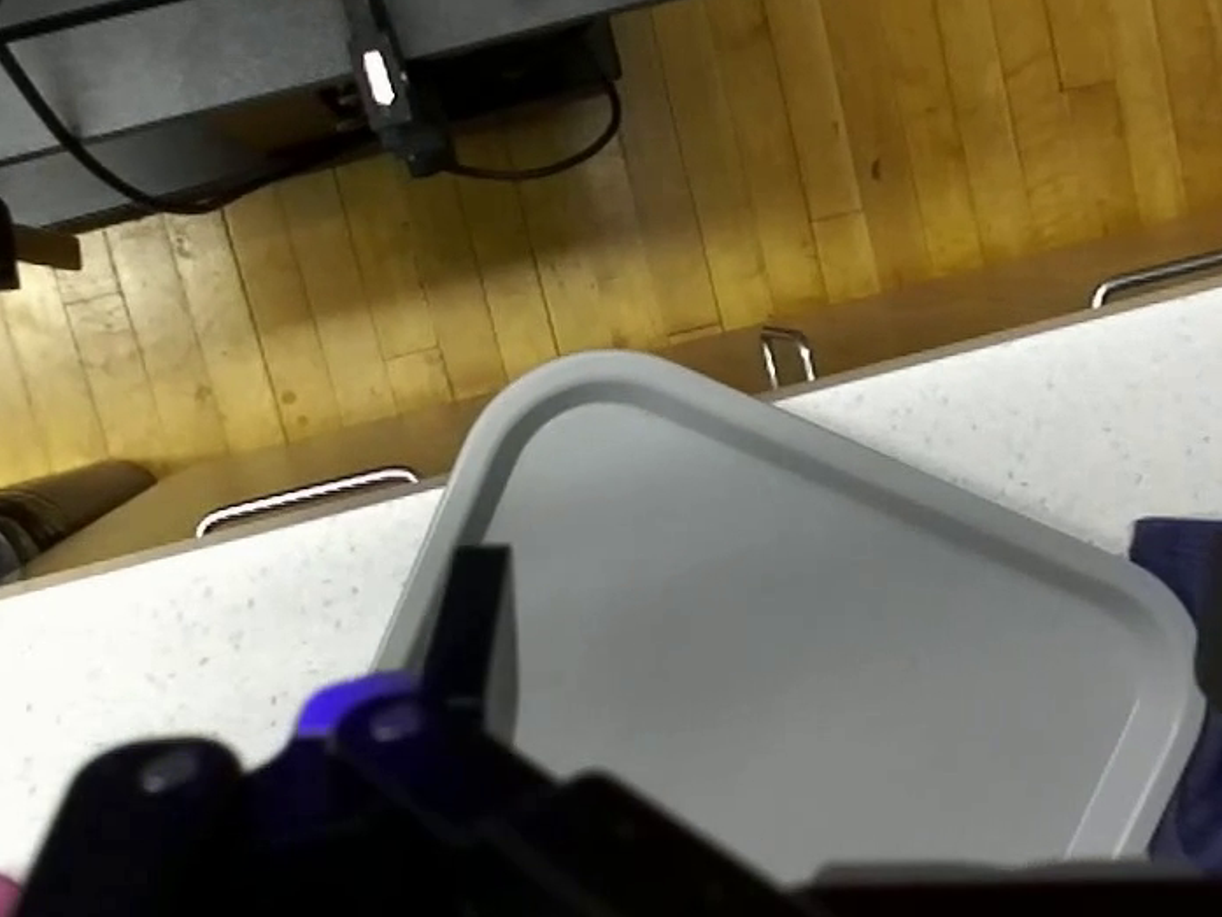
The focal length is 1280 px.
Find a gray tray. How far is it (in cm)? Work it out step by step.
Pixel: (859, 665)
Edge pixels: (444, 498), (1161, 811)
Span in pixels = sqrt((1161 - 444)^2 + (811 - 498)^2) = 782 px
Actual span ≈ 30.4 cm
Distance = focal length * actual span / span in pixels = 1280 * 30.4 / 782 = 49.8 cm
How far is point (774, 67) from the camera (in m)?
1.352
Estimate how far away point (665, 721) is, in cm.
49.0
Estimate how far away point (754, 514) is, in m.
0.485
